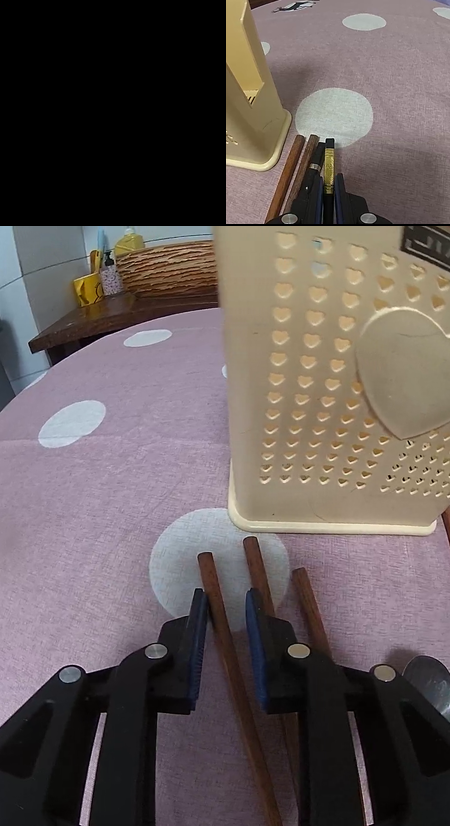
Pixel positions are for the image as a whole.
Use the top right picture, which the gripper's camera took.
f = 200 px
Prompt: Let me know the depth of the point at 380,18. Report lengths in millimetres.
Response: Around 309 millimetres.

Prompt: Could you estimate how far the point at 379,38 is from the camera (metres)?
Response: 0.26 metres, roughly.

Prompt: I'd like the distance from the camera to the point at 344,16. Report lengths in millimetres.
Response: It's roughly 327 millimetres from the lens.

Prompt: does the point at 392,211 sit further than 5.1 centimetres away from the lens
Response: yes

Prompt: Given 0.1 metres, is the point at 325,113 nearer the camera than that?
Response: no

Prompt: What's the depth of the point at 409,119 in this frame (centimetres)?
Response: It's 17 centimetres away.

